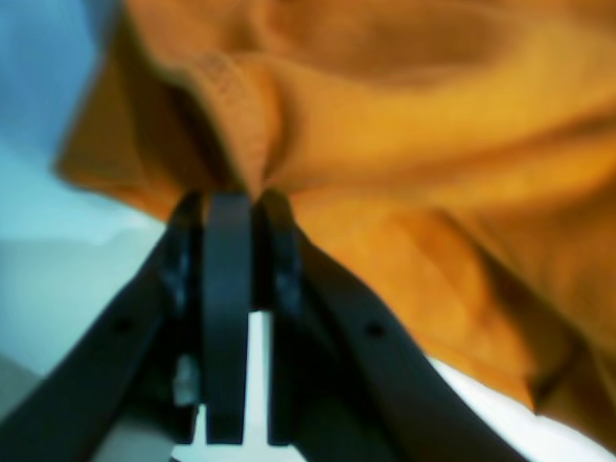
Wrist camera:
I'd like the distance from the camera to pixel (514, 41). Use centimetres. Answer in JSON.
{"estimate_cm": 18.2}
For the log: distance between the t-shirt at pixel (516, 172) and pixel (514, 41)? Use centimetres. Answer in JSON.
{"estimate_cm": 3.9}
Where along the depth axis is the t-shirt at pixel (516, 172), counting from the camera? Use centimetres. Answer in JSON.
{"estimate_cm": 17.5}
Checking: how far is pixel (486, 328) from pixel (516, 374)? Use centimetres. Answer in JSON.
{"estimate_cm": 1.8}
